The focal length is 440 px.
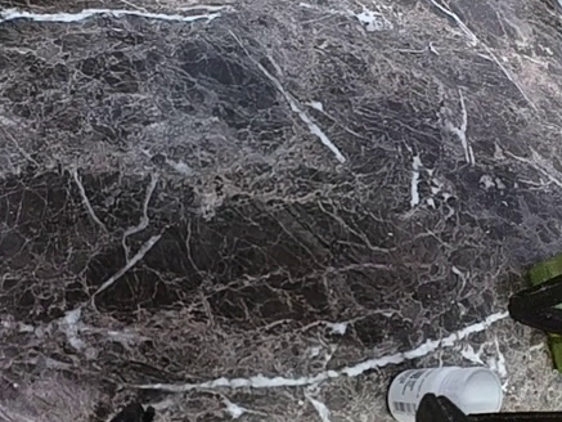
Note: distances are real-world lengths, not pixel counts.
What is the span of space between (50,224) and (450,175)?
25.8 cm

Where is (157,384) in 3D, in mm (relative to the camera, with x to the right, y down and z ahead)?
(-58, 82, 193)

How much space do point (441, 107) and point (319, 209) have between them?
0.476 ft

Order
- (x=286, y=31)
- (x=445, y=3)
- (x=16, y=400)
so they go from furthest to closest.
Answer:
1. (x=445, y=3)
2. (x=286, y=31)
3. (x=16, y=400)

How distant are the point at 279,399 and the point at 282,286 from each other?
59mm

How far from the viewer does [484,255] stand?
0.284 m

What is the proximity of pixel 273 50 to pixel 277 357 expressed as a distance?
19.4 centimetres

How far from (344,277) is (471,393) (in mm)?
96

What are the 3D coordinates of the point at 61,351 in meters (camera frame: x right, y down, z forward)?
(-0.103, 0.067, 0.183)

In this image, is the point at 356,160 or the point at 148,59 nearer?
the point at 148,59

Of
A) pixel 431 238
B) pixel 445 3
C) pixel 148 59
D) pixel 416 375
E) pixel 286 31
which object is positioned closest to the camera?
pixel 416 375

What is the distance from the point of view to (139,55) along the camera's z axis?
0.819 ft

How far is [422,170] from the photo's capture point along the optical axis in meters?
0.291

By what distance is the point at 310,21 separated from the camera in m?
0.306

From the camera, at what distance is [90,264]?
202 millimetres

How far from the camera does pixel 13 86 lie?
216 mm

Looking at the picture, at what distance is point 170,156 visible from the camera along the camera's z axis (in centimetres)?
23.5

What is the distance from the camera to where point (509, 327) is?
10.69 inches

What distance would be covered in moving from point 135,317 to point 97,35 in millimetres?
172

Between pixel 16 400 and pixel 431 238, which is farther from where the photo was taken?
pixel 431 238

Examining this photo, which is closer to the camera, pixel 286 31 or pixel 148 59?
pixel 148 59

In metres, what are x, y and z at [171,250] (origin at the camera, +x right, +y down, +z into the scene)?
(-0.055, 0.020, 0.218)

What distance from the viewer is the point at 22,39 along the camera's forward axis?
22.7 cm
